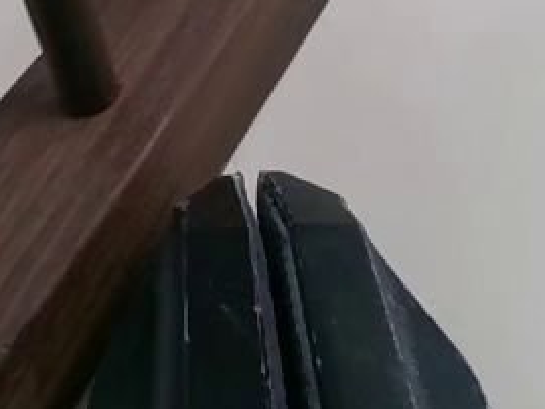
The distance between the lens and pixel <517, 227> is 112 mm.
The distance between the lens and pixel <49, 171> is 94 mm.
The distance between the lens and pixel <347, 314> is 69 mm.
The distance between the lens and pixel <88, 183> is 92 mm.
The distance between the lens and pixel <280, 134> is 127 mm.
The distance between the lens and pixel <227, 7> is 110 mm.
